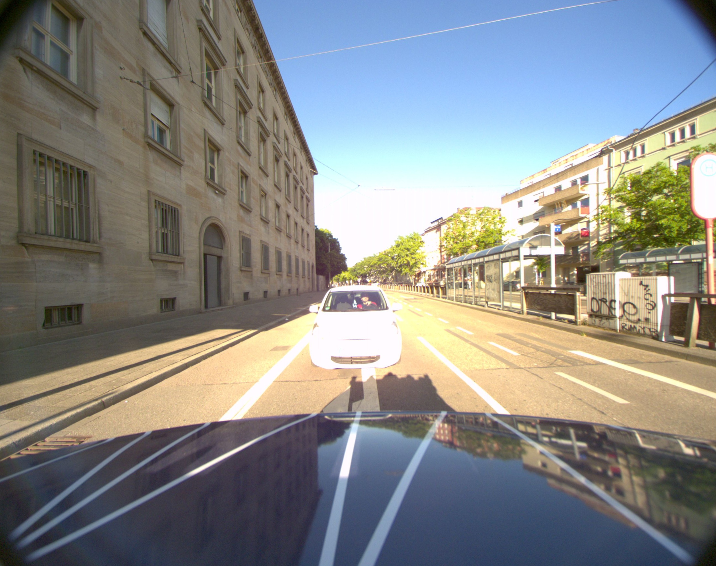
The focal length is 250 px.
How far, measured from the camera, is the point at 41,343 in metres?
5.83

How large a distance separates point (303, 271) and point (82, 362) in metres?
27.4

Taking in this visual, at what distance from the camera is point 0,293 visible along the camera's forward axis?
205 inches

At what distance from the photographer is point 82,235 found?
6.80m

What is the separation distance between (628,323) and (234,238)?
16.7m

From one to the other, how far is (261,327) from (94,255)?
503cm

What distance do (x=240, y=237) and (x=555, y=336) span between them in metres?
16.0

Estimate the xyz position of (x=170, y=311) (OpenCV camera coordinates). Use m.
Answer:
(-7.49, 1.03, 9.98)

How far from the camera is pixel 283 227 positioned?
2423 cm

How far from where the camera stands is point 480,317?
10.8 metres

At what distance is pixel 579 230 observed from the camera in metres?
29.9

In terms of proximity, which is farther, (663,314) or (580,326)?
(580,326)

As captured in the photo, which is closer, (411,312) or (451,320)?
(451,320)

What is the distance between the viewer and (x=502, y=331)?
778 centimetres

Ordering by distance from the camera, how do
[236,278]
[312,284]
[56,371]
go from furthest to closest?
[312,284]
[236,278]
[56,371]

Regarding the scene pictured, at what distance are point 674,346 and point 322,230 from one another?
59.4 m

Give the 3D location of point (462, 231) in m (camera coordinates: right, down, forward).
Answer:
(17.03, -8.98, 41.35)

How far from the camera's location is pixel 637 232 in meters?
22.7

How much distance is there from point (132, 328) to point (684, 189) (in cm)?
3548

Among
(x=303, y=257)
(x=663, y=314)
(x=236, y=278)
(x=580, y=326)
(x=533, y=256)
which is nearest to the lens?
(x=663, y=314)

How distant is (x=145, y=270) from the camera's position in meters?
8.75

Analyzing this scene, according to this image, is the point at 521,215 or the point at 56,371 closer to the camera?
the point at 56,371

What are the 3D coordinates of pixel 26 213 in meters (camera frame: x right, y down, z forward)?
(-7.41, -1.61, 5.60)
